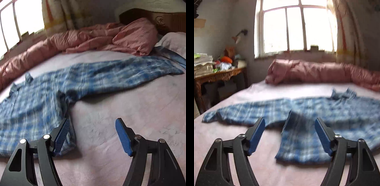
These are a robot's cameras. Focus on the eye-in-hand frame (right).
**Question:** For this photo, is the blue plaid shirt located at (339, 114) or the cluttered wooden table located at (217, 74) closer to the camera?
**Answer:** blue plaid shirt

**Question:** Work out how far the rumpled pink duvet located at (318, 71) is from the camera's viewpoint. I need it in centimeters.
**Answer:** 83.8

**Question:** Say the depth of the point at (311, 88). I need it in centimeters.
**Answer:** 66.2

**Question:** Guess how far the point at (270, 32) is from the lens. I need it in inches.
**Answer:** 49.9

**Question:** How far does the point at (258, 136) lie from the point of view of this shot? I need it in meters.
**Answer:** 0.085

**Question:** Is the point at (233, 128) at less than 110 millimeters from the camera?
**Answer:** No

